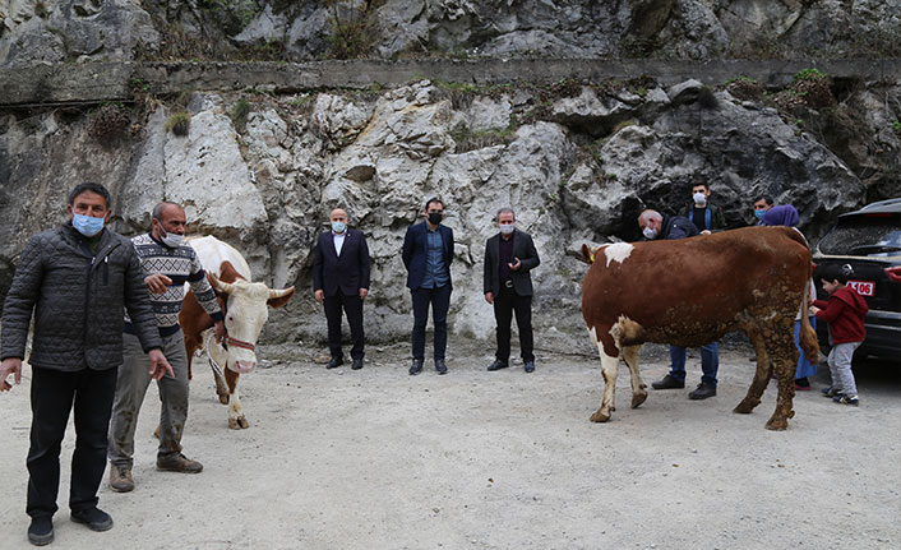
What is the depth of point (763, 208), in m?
7.25
